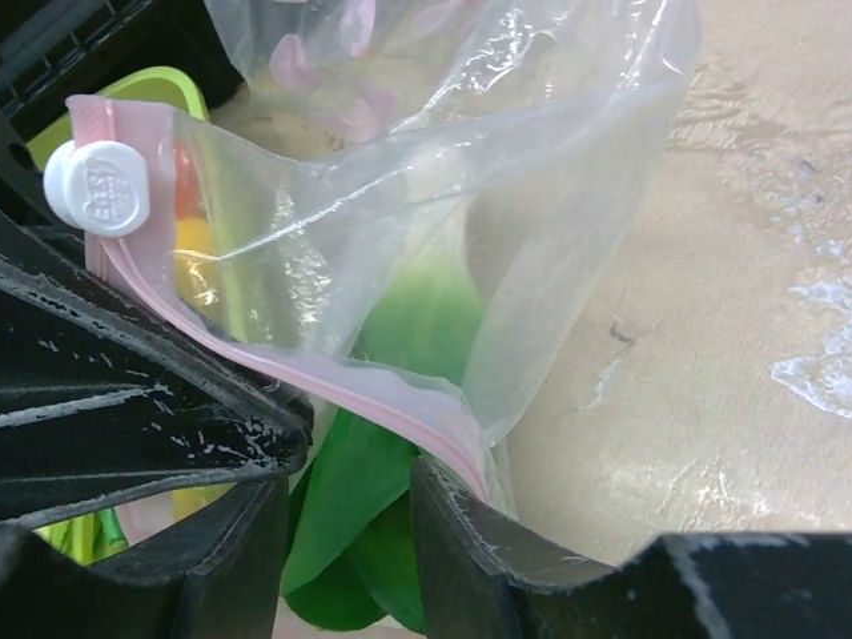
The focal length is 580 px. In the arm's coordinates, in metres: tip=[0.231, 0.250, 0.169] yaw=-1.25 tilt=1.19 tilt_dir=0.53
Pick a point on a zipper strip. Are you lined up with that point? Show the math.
Zipper strip: pixel (312, 380)
Where the gripper would land if it went straight down: (344, 469)
Error right in the image ≈ 0.009 m, after correcting for the viewing angle (in raw pixels, the point is left of the landing spot)
Error up in the image ≈ 0.013 m
Image right, in the arm's axes = (cos(yaw), sin(yaw)) = (cos(-1.25), sin(-1.25)) = (0.315, -0.949)
Image up, in the arm's axes = (-sin(yaw), cos(yaw)) = (0.949, 0.315)
Move = error right × image right + error up × image up = 0.009 × (0.315, -0.949) + 0.013 × (0.949, 0.315) = (0.015, -0.004) m
Target = tip + move = (0.231, 0.250) + (0.015, -0.004) = (0.246, 0.246) m
Distance to move = √(0.015² + (-0.004)²) = 0.016 m
Lined up (within 0.02 m)? 0.016 < 0.02, so yes
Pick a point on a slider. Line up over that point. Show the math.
Slider: pixel (101, 187)
Where the gripper would land if it went straight down: (344, 469)
Error right in the image ≈ -0.007 m
Error up in the image ≈ 0.037 m
Image right, in the arm's axes = (cos(yaw), sin(yaw)) = (cos(-1.25), sin(-1.25)) = (0.315, -0.949)
Image up, in the arm's axes = (-sin(yaw), cos(yaw)) = (0.949, 0.315)
Move = error right × image right + error up × image up = -0.007 × (0.315, -0.949) + 0.037 × (0.949, 0.315) = (0.033, 0.018) m
Target = tip + move = (0.231, 0.250) + (0.033, 0.018) = (0.264, 0.268) m
Distance to move = √(0.033² + 0.018²) = 0.038 m
Already lined up (within 0.02 m)? 0.038 ≥ 0.02, so no
